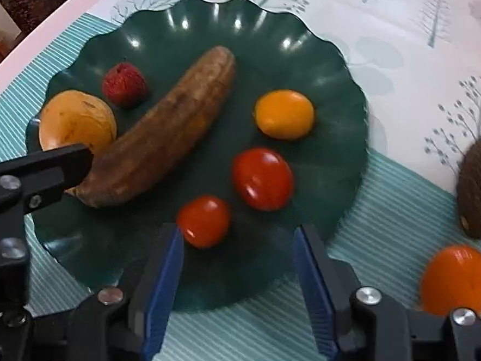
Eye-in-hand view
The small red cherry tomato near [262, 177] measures 1.3 in across.
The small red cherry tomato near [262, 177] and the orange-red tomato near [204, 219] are 1.5 in apart.
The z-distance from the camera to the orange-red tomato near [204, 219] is 6.9 in.
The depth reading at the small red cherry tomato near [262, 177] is 7.2 in.
